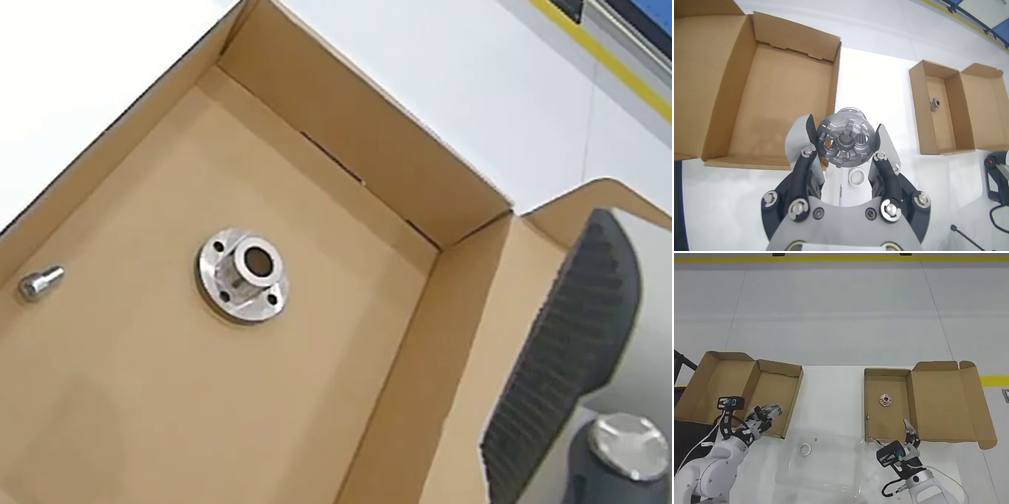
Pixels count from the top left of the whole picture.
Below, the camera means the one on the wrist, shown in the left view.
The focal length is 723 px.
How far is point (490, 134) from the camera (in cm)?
145.1
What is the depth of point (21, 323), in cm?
33.2
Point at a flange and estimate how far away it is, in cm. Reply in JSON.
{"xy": [242, 266], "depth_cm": 37.5}
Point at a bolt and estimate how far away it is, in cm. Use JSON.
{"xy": [39, 283], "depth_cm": 33.6}
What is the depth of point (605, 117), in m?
1.670
